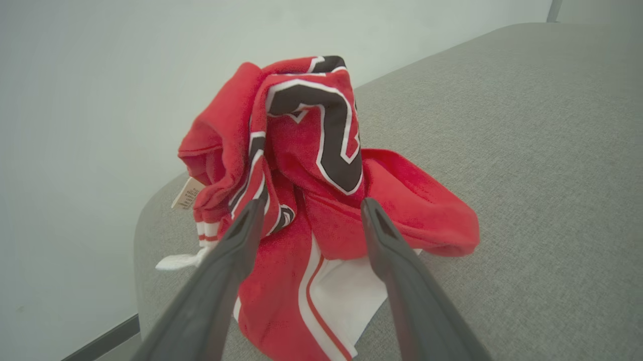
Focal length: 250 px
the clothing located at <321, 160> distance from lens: 0.12 m
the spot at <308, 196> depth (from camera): 0.13 m
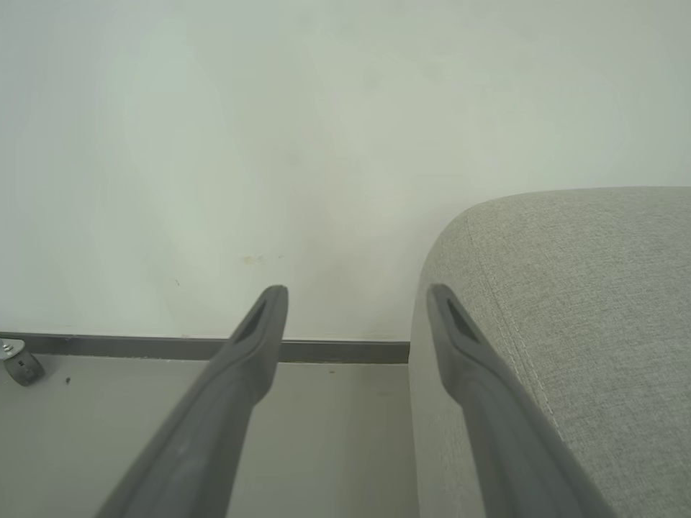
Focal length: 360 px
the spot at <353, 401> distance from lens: 0.53 m
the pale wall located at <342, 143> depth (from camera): 0.41 m
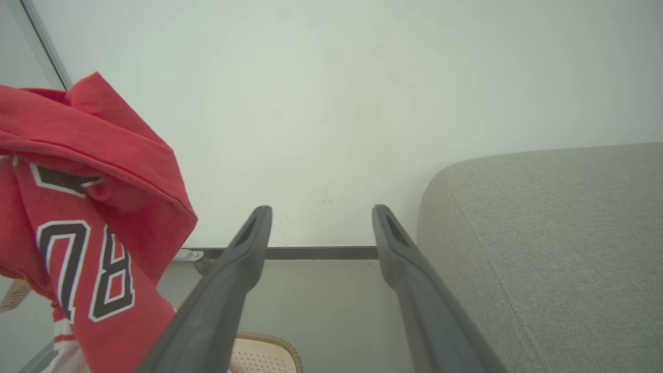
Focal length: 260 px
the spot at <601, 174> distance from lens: 0.33 m
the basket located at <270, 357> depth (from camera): 0.45 m
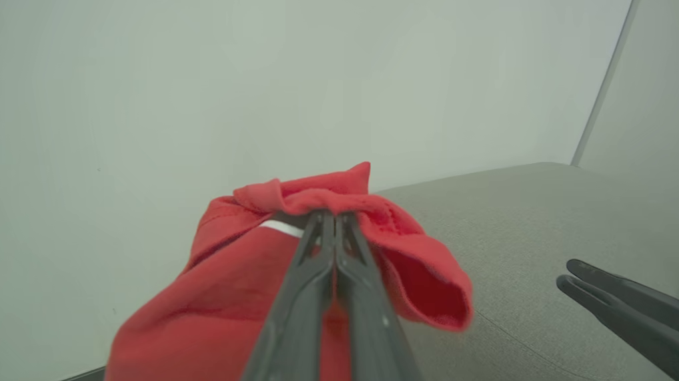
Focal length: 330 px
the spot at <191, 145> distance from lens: 0.52 m
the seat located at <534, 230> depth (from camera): 0.60 m
